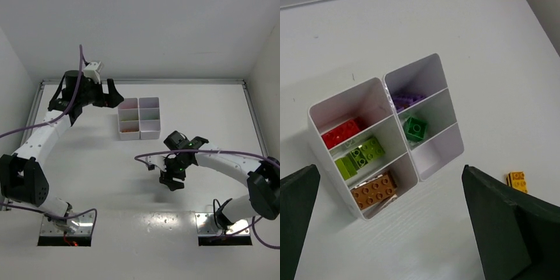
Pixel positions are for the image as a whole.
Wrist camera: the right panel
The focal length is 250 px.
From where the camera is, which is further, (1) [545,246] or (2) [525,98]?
(2) [525,98]

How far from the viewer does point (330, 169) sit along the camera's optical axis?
0.317 m

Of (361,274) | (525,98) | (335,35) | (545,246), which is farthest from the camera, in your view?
(525,98)

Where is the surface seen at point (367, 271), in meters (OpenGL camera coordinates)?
(-0.077, -0.191, -0.358)

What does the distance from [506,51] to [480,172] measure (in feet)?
1.831

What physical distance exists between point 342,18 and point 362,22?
0.117 ft

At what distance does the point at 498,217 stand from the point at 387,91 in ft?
0.771

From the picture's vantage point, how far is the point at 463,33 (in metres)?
0.566

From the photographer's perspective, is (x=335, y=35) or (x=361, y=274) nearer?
(x=361, y=274)

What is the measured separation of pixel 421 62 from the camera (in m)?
0.347

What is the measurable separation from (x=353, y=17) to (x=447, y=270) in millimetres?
473

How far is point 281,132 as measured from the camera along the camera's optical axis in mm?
354

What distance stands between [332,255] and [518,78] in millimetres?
532

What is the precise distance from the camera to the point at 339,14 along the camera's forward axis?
445mm

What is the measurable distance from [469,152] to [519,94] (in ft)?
0.699

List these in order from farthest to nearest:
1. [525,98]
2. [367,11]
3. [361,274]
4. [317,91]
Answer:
[525,98] → [367,11] → [317,91] → [361,274]

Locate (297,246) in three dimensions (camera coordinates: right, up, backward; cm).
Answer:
(-5.9, -5.1, -11.5)

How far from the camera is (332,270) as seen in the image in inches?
13.36

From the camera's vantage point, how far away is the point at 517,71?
0.609m

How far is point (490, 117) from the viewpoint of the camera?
1.754 feet

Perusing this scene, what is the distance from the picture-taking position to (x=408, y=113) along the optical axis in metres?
0.383

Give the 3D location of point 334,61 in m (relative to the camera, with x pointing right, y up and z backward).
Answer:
(-0.147, 0.135, -0.418)
